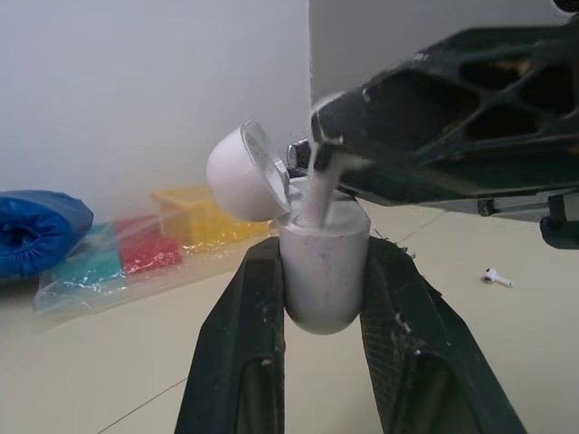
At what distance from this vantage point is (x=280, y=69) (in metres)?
0.852

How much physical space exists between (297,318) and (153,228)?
1.531 ft

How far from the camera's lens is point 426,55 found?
0.062 metres

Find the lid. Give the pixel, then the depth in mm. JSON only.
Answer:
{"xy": [238, 171], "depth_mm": 70}

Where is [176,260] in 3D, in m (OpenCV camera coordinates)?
(-0.150, 0.057, 0.465)

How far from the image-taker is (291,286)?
0.078 metres

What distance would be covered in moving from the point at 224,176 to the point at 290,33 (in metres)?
0.896

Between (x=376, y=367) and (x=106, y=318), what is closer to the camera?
(x=376, y=367)

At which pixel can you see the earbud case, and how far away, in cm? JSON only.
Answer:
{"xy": [323, 271], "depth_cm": 7.5}

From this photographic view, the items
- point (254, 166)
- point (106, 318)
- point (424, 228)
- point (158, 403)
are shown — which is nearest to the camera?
point (254, 166)

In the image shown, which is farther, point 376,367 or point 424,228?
point 424,228

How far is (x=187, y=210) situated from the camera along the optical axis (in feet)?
1.629

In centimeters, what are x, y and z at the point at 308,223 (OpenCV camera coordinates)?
(0.4, 0.1, 7.4)

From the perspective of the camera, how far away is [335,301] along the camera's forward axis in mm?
77

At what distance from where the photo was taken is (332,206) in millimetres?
75

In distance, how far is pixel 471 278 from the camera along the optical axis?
389 millimetres

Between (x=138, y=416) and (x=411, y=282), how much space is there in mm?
230

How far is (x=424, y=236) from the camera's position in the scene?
1.784ft

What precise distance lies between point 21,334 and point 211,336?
1.180 ft
